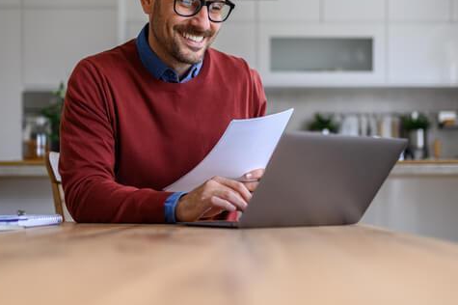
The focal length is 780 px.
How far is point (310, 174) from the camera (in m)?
1.164
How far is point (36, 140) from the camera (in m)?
4.961
